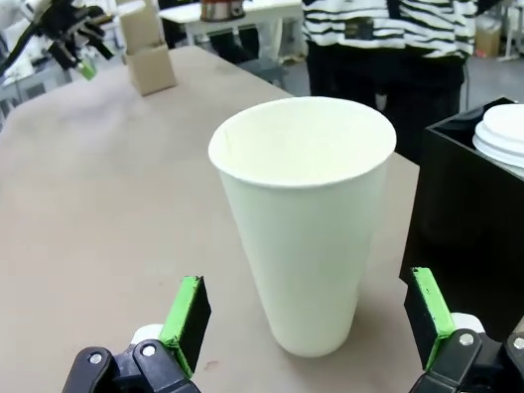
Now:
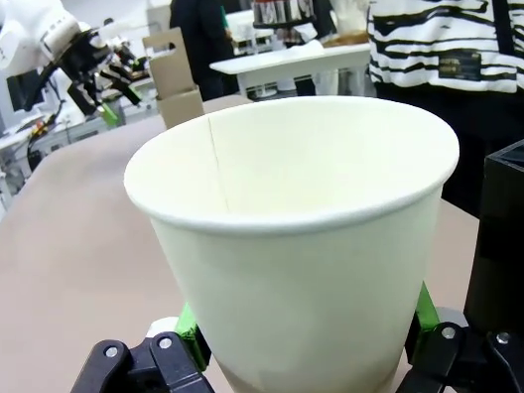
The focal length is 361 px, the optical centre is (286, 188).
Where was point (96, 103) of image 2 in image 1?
[77, 60]
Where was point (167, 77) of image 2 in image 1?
[136, 33]
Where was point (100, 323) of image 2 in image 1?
[121, 256]
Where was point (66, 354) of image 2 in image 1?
[96, 286]
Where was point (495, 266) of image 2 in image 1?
[431, 194]
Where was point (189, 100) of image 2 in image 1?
[158, 55]
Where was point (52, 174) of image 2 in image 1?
[24, 129]
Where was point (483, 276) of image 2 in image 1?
[424, 200]
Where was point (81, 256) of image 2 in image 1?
[83, 203]
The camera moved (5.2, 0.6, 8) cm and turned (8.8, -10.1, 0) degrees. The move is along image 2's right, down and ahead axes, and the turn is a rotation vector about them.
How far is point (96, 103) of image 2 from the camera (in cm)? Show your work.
Same point in image 1: (77, 60)
Lens distortion: too large to triangulate
Depth by eye ≈ 54.7 cm
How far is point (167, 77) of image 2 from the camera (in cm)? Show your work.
Same point in image 1: (136, 33)
Lens distortion: too large to triangulate
Depth by eye ≈ 72.3 cm
